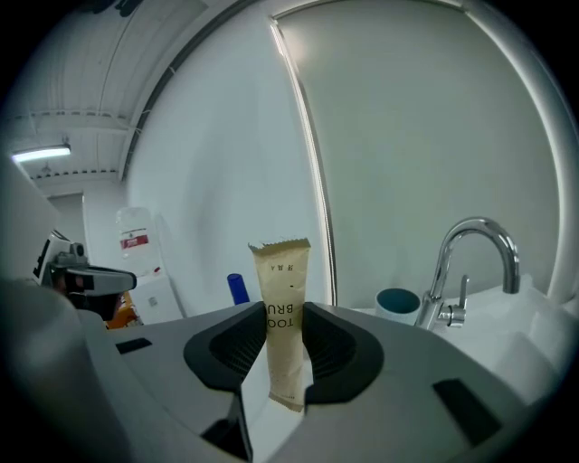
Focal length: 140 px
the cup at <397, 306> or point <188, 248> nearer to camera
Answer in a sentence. Of the cup at <397, 306> and point <188, 248>, the one in front from the camera's view is the cup at <397, 306>.
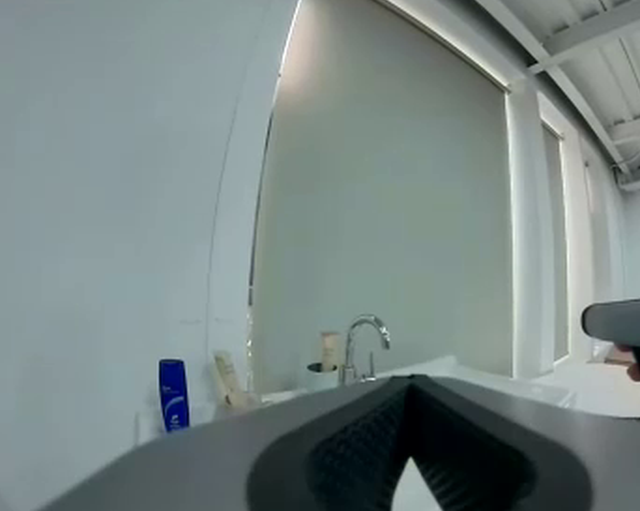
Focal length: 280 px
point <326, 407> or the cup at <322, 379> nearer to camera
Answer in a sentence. Of point <326, 407> and the cup at <322, 379>, the one in front from the camera's view is point <326, 407>.
